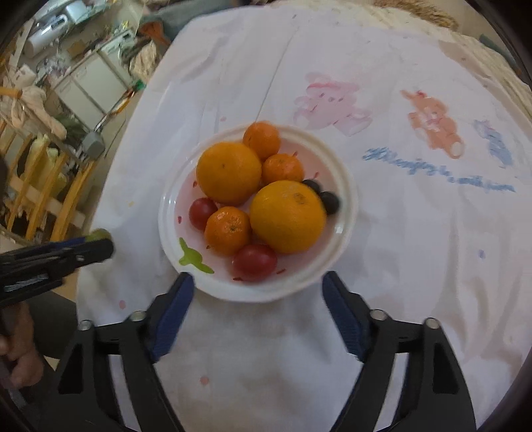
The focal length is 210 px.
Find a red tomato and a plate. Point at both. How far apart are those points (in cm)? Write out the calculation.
Red tomato: pixel (254, 261), depth ≈ 16.1 cm
Plate: pixel (345, 212), depth ≈ 17.0 cm
Offset across the image ≈ 9.0 cm
Depth offset = 17.0 - 16.1 = 0.9 cm
Total distance = sqrt(offset across the image^2 + depth offset^2) = sqrt(9.0^2 + 0.9^2) = 9.0 cm
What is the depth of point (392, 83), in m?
0.231
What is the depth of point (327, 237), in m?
0.171
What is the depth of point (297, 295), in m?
0.164
